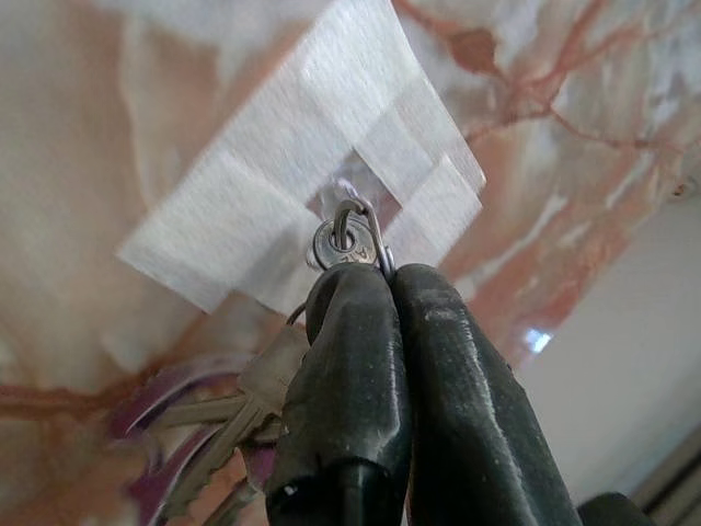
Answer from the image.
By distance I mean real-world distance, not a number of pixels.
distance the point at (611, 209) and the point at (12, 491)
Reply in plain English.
Measured point to point, the point at (611, 209) and the point at (12, 491) are 30.5 centimetres apart.

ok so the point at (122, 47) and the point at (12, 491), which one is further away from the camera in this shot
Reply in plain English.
In terms of distance to the camera, between the point at (122, 47) and the point at (12, 491) the larger belongs to the point at (12, 491).

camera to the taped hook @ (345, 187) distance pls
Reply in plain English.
The camera sees the taped hook @ (345, 187) at a depth of 14.2 centimetres.

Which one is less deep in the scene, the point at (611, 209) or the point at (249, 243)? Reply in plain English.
Depth-wise, of the point at (611, 209) and the point at (249, 243), the nearer is the point at (249, 243).

